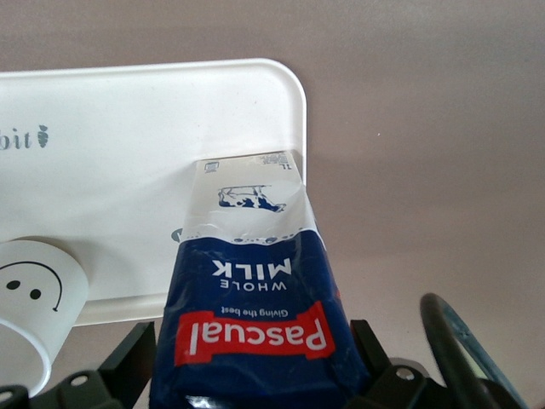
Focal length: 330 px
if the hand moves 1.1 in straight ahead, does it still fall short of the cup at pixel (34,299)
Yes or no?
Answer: Yes.
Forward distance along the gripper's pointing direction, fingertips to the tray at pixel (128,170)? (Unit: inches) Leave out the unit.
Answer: 4.2
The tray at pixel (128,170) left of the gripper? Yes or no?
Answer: Yes.
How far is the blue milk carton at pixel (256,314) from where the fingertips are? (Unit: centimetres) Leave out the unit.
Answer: 3.8
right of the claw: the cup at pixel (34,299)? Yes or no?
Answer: No.
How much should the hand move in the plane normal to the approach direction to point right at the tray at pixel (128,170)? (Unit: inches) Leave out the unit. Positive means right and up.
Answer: [-4.1, 3.0]
